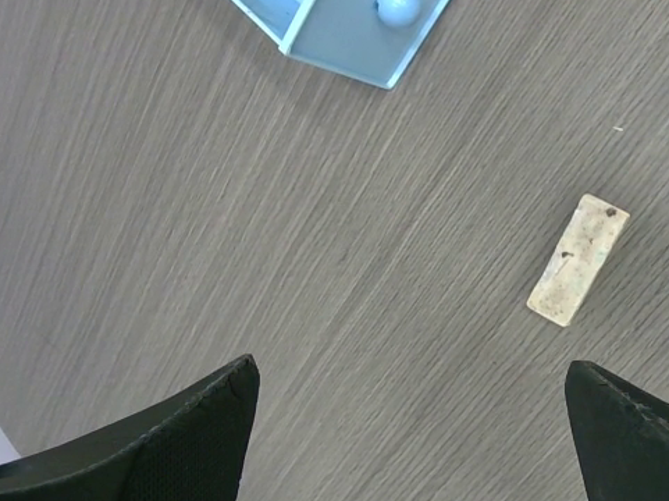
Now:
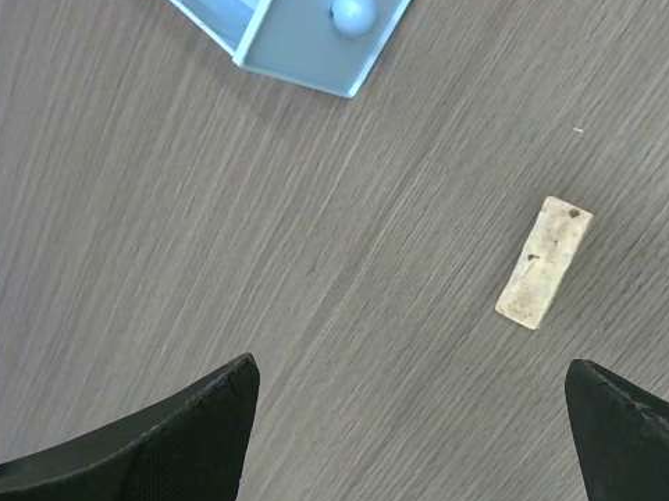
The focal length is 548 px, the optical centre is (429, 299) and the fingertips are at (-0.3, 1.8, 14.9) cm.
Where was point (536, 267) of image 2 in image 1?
[570, 264]
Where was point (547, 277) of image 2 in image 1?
[580, 275]
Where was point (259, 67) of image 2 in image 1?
[303, 56]
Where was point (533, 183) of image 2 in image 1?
[570, 180]
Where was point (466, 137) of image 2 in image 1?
[504, 131]
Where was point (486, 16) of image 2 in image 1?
[529, 10]
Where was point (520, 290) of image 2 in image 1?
[553, 286]
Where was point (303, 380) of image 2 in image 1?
[330, 367]
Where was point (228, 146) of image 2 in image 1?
[265, 133]
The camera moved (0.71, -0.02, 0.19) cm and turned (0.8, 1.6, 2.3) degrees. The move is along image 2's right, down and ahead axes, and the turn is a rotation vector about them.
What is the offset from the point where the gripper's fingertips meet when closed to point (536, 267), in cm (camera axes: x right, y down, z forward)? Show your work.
In image 1: (570, 264)
Lens distortion: small
With the camera's turn undone = (570, 264) rotated by (-0.8, -1.6, -2.3) degrees = (552, 267)
Disparity in x = 552 - 536 = 16 px
Pixels from centre = 552 - 429 = 123 px
Depth = (focal length * move right - pixels from centre * move ahead) / disparity = (548 * 0.71 - 123 * 0.19) / 16 = (389.08 - 23.37) / 16 = 365.71 / 16 = 22.9 cm
Right of the camera = (x - centre x) * depth / focal length = (536 - 429) * 22.9 / 548 = 4.5 cm
Down from the camera = (y - centre y) * depth / focal length = (267 - 299) * 22.9 / 548 = -1.3 cm
From the fingertips = (right, down, depth) - fingertips = (4.5, -1.3, 22.9) - (-0.3, 1.8, 14.9) = (4.8, -3.1, 8.0) cm
Would the fingertips close on that exact spot? no
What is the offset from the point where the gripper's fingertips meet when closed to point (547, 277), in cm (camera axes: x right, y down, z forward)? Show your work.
In image 1: (580, 275)
Lens distortion: small
With the camera's turn undone = (580, 275) rotated by (-0.8, -1.6, -2.3) degrees = (563, 277)
Disparity in x = 563 - 547 = 16 px
Pixels from centre = 563 - 429 = 134 px
Depth = (focal length * move right - pixels from centre * move ahead) / disparity = (548 * 0.71 - 134 * 0.19) / 16 = (389.08 - 25.46) / 16 = 363.62 / 16 = 22.7 cm
Right of the camera = (x - centre x) * depth / focal length = (547 - 429) * 22.7 / 548 = 4.9 cm
Down from the camera = (y - centre y) * depth / focal length = (277 - 299) * 22.7 / 548 = -0.9 cm
From the fingertips = (right, down, depth) - fingertips = (4.9, -0.9, 22.7) - (-0.3, 1.8, 14.9) = (5.2, -2.7, 7.8) cm
Would the fingertips close on that exact spot? no
